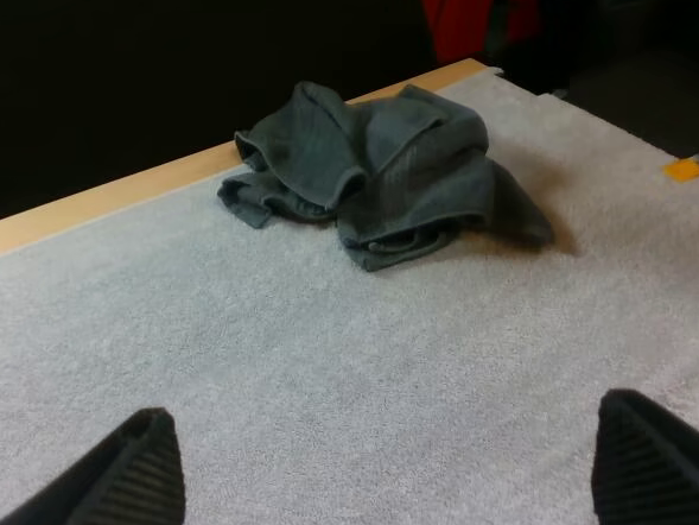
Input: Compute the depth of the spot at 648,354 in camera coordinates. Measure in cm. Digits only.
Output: 52.9
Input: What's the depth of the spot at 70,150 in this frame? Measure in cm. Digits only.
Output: 78.7
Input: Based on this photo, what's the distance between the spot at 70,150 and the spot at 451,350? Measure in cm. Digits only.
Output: 48.9
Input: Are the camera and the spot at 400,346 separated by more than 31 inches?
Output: No.
